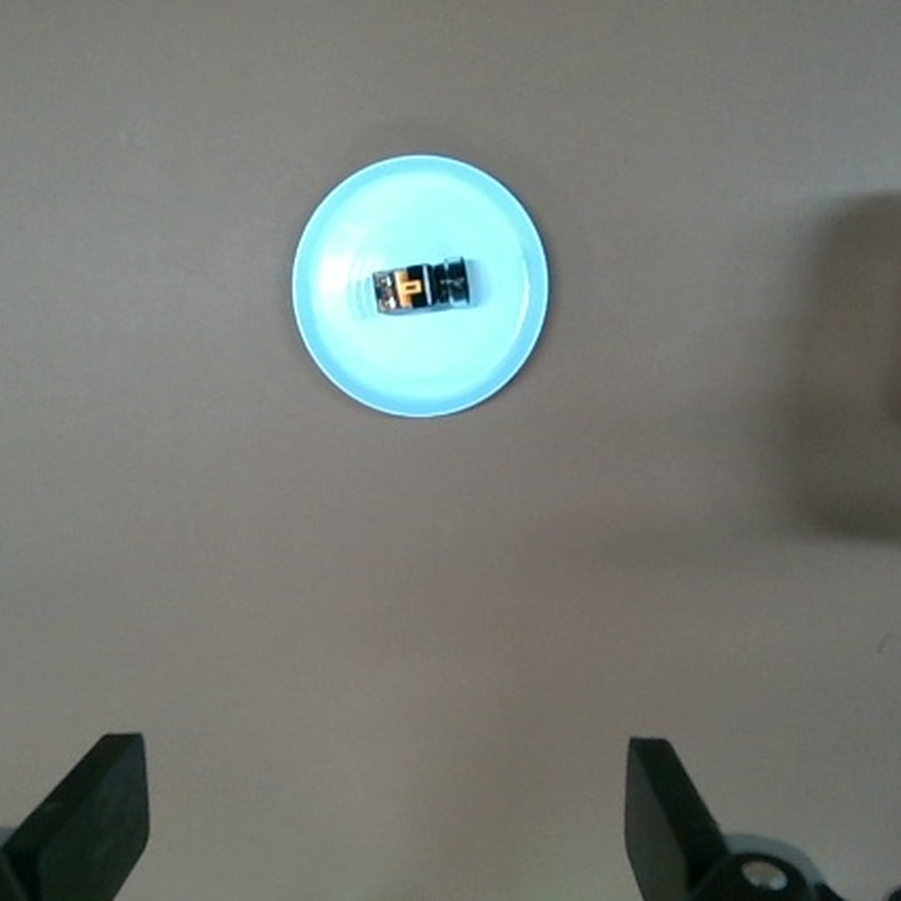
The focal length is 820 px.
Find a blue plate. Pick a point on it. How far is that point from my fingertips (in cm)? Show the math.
Where the fingertips would meet: pixel (387, 782), depth: about 16.4 cm
Blue plate: pixel (411, 211), depth: about 58.9 cm
Ahead = object depth - fingertip depth = 58.9 - 16.4 = 42.5 cm
Right of the fingertips: about -0.9 cm
Down from the fingertips: about -25.2 cm
Distance = sqrt(ahead^2 + right^2 + down^2) = sqrt(42.5^2 + (-0.9)^2 + (-25.2)^2) = 49.4 cm
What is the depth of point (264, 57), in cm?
58.2
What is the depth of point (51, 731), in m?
0.685
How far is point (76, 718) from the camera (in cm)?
68.2
